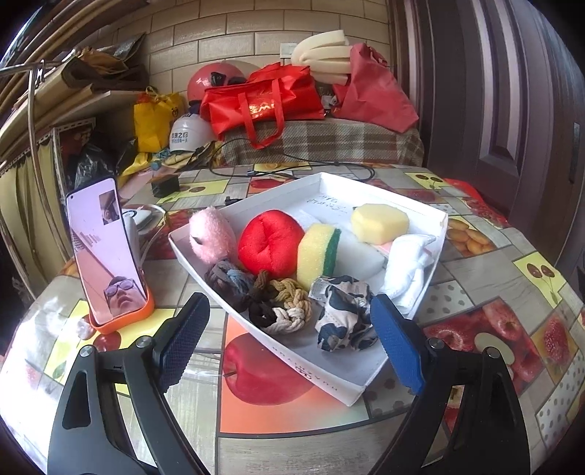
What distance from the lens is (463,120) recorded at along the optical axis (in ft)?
1.995

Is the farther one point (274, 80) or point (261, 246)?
point (274, 80)

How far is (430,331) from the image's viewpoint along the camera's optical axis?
0.545 ft

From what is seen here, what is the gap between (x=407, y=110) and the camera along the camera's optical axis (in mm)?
594

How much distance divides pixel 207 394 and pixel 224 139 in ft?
2.417

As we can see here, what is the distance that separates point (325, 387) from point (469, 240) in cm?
33.2

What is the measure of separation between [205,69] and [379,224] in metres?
0.867

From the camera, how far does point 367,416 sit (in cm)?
11.2

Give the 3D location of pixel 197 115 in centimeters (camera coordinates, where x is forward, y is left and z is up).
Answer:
(72.2, 35.0, 47.6)

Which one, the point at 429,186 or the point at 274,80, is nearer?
the point at 429,186

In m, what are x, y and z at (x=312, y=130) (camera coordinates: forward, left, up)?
(0.685, -0.077, 0.361)

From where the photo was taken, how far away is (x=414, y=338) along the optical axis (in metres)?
0.071

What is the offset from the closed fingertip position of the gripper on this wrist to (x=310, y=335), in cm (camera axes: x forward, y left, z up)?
(4.3, -1.8, -4.4)

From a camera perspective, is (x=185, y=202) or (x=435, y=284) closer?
(x=435, y=284)

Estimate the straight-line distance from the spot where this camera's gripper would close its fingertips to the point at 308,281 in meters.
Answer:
0.064

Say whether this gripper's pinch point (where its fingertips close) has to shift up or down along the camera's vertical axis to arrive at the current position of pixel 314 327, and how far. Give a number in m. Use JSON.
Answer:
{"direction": "down", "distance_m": 0.039}

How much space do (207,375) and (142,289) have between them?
11.0 centimetres

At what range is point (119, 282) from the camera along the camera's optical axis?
0.579 ft

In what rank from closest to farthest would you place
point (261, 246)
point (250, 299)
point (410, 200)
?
point (250, 299)
point (261, 246)
point (410, 200)

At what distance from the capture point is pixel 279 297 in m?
0.183

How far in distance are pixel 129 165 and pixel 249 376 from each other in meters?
0.946

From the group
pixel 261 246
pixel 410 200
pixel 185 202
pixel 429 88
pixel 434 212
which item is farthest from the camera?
pixel 429 88

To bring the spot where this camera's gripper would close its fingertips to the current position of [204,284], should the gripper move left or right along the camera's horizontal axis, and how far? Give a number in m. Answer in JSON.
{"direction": "left", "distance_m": 0.069}

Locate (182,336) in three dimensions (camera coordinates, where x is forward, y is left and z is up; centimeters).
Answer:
(7.7, 4.2, -3.9)

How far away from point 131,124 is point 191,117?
1.197ft

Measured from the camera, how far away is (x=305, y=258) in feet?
0.610

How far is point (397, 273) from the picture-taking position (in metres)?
0.178
